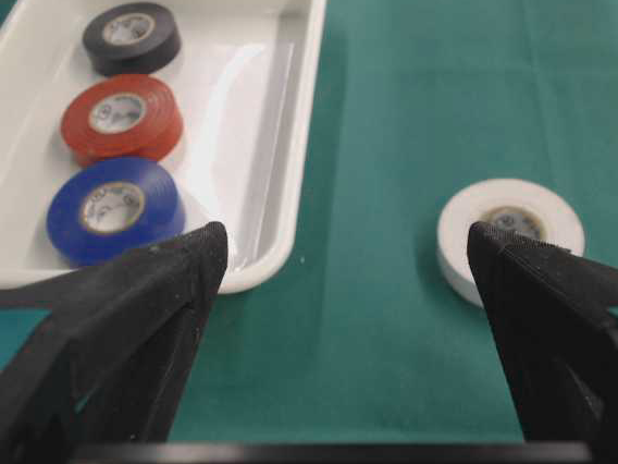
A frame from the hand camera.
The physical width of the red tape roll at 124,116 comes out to 7.5 cm.
